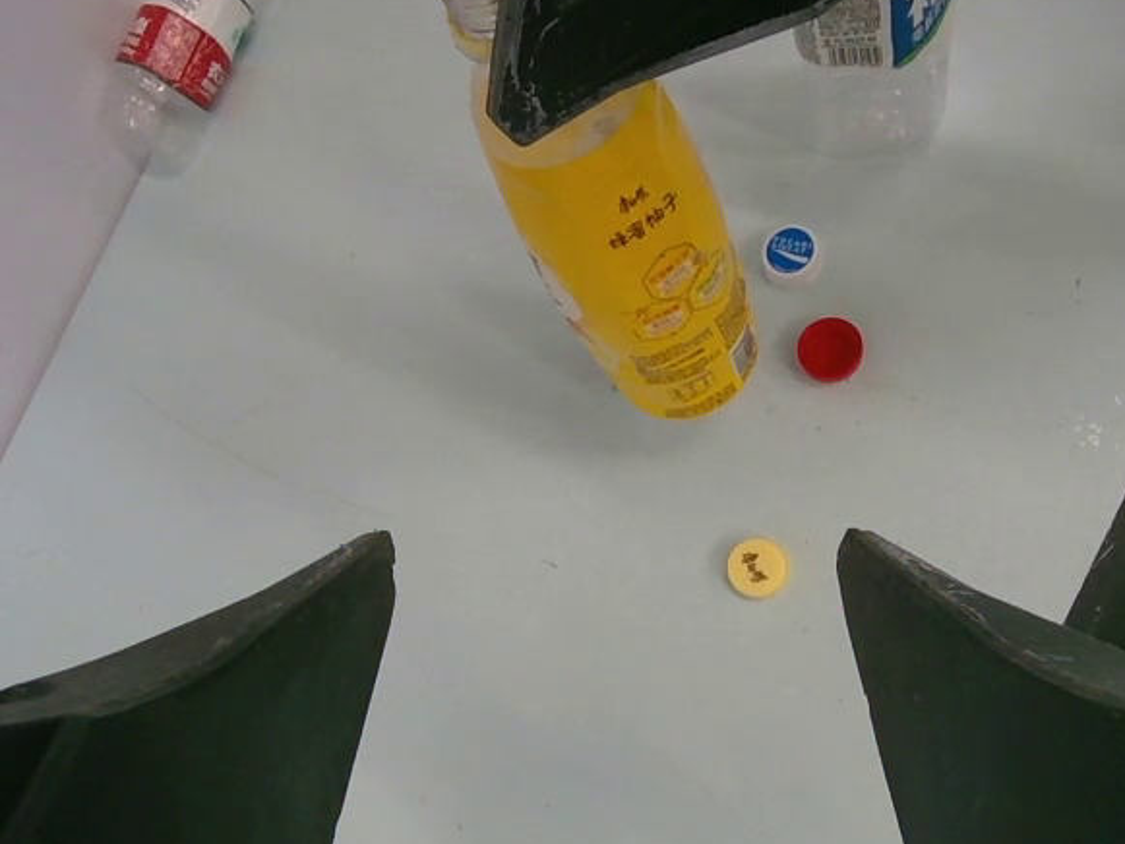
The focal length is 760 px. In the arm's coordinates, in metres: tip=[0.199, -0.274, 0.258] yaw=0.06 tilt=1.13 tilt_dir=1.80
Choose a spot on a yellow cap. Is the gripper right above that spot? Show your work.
Yellow cap: at (756, 562)
Where the gripper would land: (790, 591)
Error right in the image: about -0.015 m
Error up in the image: about 0.014 m
Image right, in the arm's axes = (cos(yaw), sin(yaw)) = (cos(0.06), sin(0.06)) = (0.998, 0.060)
Image up, in the arm's axes = (-sin(yaw), cos(yaw)) = (-0.060, 0.998)
Move = error right * image right + error up * image up = -0.015 * (0.998, 0.060) + 0.014 * (-0.060, 0.998) = (-0.016, 0.013) m
Target = tip + move = (0.199, -0.274) + (-0.016, 0.013) = (0.183, -0.261) m
Length of the move = sqrt((-0.016)^2 + 0.013^2) = 0.021 m
Lined up (within 0.02 m)? 0.021 >= 0.02, so no
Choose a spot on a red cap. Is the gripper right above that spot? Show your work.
Red cap: at (833, 343)
Where the gripper would land: (790, 591)
Error right in the image: about 0.029 m
Error up in the image: about 0.122 m
Image right, in the arm's axes = (cos(yaw), sin(yaw)) = (cos(0.06), sin(0.06)) = (0.998, 0.060)
Image up, in the arm's axes = (-sin(yaw), cos(yaw)) = (-0.060, 0.998)
Move = error right * image right + error up * image up = 0.029 * (0.998, 0.060) + 0.122 * (-0.060, 0.998) = (0.022, 0.123) m
Target = tip + move = (0.199, -0.274) + (0.022, 0.123) = (0.221, -0.151) m
Length of the move = sqrt(0.022^2 + 0.123^2) = 0.125 m
Lined up (within 0.02 m)? 0.125 >= 0.02, so no
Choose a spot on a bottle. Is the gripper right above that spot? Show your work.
Bottle: at (876, 53)
Where the gripper would land: (790, 591)
Error right in the image: about 0.061 m
Error up in the image: about 0.219 m
Image right, in the arm's axes = (cos(yaw), sin(yaw)) = (cos(0.06), sin(0.06)) = (0.998, 0.060)
Image up, in the arm's axes = (-sin(yaw), cos(yaw)) = (-0.060, 0.998)
Move = error right * image right + error up * image up = 0.061 * (0.998, 0.060) + 0.219 * (-0.060, 0.998) = (0.048, 0.222) m
Target = tip + move = (0.199, -0.274) + (0.048, 0.222) = (0.247, -0.052) m
Length of the move = sqrt(0.048^2 + 0.222^2) = 0.227 m
Lined up (within 0.02 m)? 0.227 >= 0.02, so no
